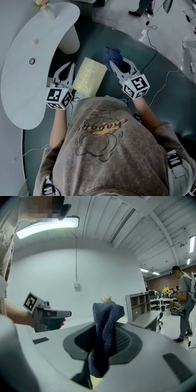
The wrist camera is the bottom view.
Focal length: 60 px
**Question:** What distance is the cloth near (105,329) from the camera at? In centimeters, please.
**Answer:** 8.8 centimeters.

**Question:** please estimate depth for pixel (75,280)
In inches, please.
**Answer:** 38.9 inches.

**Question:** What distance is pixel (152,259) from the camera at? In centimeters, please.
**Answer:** 196.8 centimeters.

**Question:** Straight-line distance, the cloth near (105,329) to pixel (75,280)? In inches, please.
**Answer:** 40.7 inches.

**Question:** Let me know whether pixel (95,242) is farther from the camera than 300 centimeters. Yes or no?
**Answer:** No.

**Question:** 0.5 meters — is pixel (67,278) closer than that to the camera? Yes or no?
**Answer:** No.

